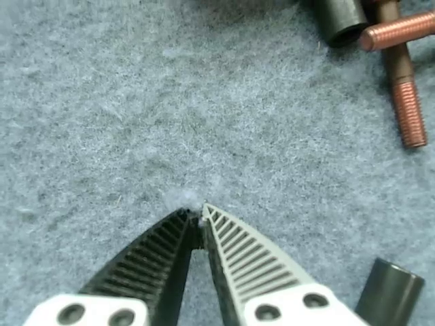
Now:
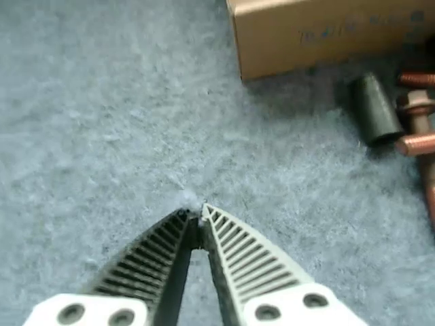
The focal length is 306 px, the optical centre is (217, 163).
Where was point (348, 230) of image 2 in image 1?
[309, 143]
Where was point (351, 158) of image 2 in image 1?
[309, 63]
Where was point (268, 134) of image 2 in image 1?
[215, 45]
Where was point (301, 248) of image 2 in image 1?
[259, 169]
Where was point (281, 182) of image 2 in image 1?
[233, 99]
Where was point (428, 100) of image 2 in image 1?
out of view
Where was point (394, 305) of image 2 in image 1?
[360, 217]
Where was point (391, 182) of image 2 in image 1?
[355, 85]
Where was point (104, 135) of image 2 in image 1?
[22, 68]
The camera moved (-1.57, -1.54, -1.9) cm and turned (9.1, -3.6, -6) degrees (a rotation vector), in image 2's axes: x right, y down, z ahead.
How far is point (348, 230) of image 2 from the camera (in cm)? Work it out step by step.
Same point in image 1: (309, 143)
Lens distortion: small
Corrected for the turn = (309, 143) rotated by (-9.1, 3.6, 6) degrees = (330, 203)
Shift in y = 203 − 230 = -27 px
Pixels from centre = 203 − 163 = 40 px
Depth = (focal length × move down − pixels from centre × move ahead) ÷ shift = (306 × (-1.54) − 40 × (-1.9)) ÷ (-27) = (-471.24 − (-76)) ÷ (-27) = -395.24 ÷ (-27) = 14.6 cm
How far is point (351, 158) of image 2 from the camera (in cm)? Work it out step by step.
Same point in image 1: (309, 63)
Lens distortion: small
Corrected for the turn = (309, 63) rotated by (-9.1, 3.6, 6) degrees = (334, 124)
Shift in y = 124 − 158 = -34 px
Pixels from centre = 124 − 163 = -39 px
Depth = (focal length × move down − pixels from centre × move ahead) ÷ shift = (306 × (-1.54) − (-39) × (-1.9)) ÷ (-34) = (-471.24 − 74.1) ÷ (-34) = -545.34 ÷ (-34) = 16.0 cm
